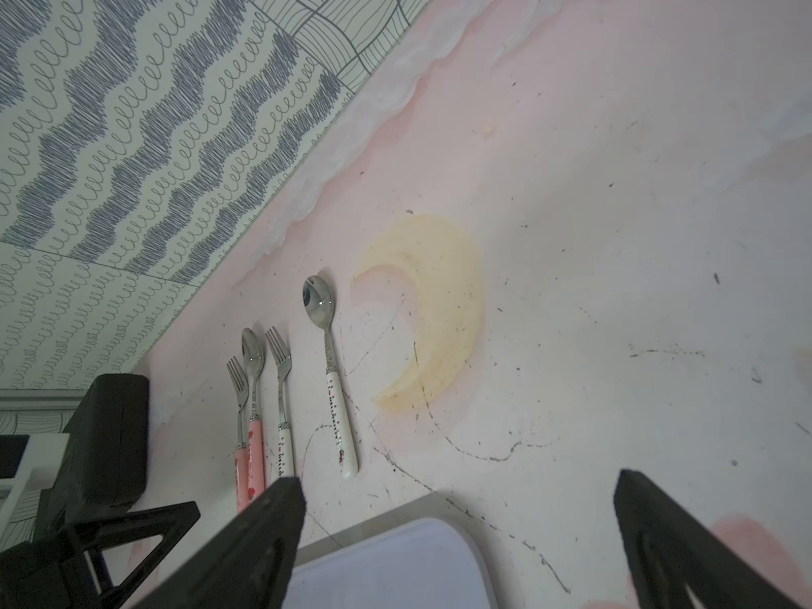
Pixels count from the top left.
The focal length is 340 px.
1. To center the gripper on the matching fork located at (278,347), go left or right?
left
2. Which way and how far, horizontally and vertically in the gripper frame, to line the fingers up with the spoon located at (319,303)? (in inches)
5.2 in left; 2.4 in down
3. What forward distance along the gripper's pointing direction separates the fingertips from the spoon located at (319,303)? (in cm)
approx. 22.6 cm
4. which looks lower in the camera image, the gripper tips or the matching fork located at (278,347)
the gripper tips
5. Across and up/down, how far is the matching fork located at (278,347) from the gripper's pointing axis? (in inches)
7.6 in left; 4.8 in down
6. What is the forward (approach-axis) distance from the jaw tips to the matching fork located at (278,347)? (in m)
approx. 0.243 m
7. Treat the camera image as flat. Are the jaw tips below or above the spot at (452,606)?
above
